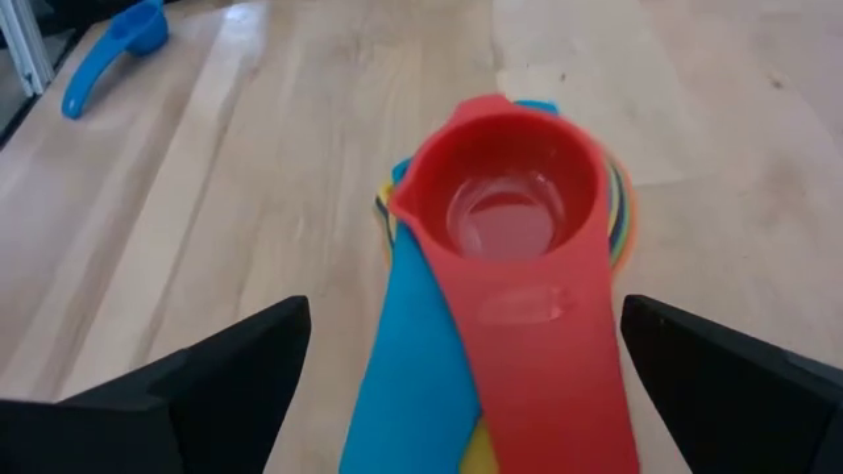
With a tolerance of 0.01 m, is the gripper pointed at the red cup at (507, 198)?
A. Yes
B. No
B
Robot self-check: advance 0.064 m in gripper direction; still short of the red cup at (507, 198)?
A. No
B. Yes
A
